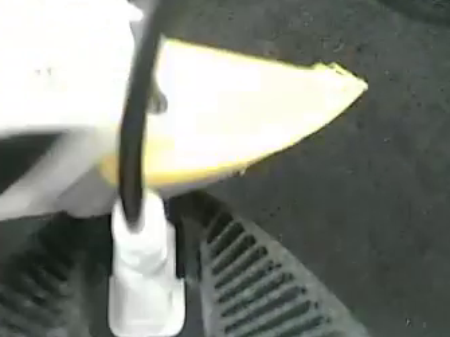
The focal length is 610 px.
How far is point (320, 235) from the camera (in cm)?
23.4
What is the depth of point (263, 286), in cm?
9.9
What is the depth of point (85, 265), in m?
0.10
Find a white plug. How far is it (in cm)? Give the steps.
Position in the image: (144, 297)
Edges: (112, 267), (176, 267)
Size in pixels = 176 - 112 = 64 px
True size ~ 1.2 cm
Distance from the camera = focal length * true size / size in pixels = 610 * 1.2 / 64 = 11.4 cm
